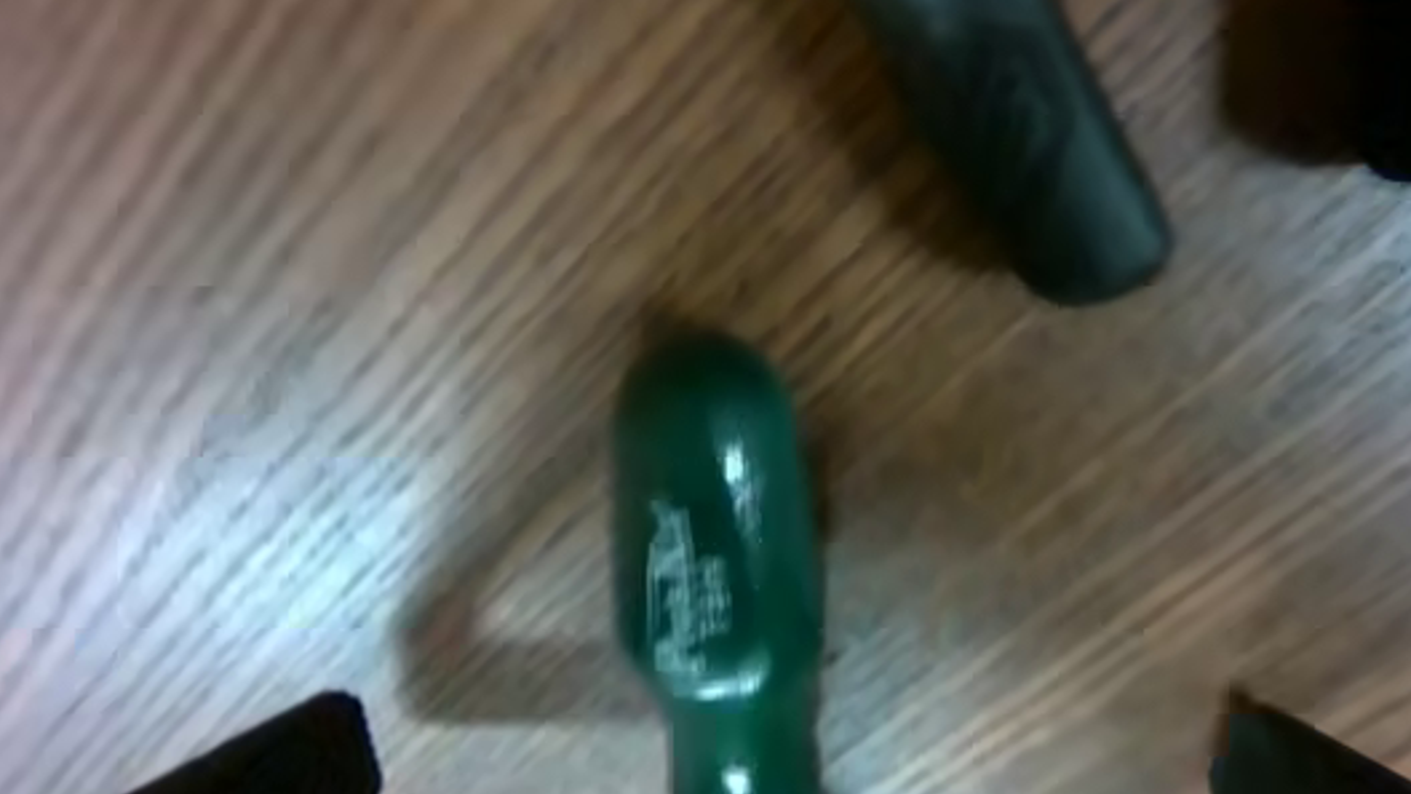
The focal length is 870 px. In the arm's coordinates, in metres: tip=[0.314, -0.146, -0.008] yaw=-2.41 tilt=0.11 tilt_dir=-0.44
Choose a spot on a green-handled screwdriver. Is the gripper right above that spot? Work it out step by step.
Green-handled screwdriver: at (717, 573)
Spot straight below the gripper: (792, 740)
Offset right in the image ≈ -0.006 m
Offset up in the image ≈ 0.028 m
Image right, in the arm's axes = (cos(yaw), sin(yaw)) = (cos(-2.41), sin(-2.41)) = (-0.744, -0.668)
Image up, in the arm's axes = (-sin(yaw), cos(yaw)) = (0.668, -0.744)
Move = offset right × image right + offset up × image up = -0.006 × (-0.744, -0.668) + 0.028 × (0.668, -0.744) = (0.023, -0.017) m
Target = tip + move = (0.314, -0.146) + (0.023, -0.017) = (0.337, -0.163) m
Distance to move = √(0.023² + (-0.017)²) = 0.029 m
Lined up (within 0.02 m)? 0.029 ≥ 0.02, so no
